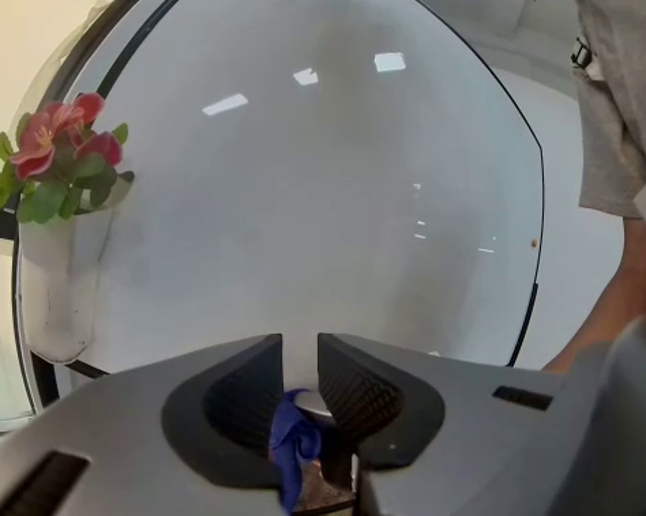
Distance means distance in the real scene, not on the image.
distance from the spot at (270, 63) to the spot at (421, 67) is roughly 11.3 inches
distance from the spot at (361, 206) to the spot at (164, 63) is roughly 12.2 inches
distance from the spot at (288, 56) to the spot at (191, 89) is roughly 5.2 inches
As far as I can tell, the spot at (288, 56) is 7.4 inches from the camera.
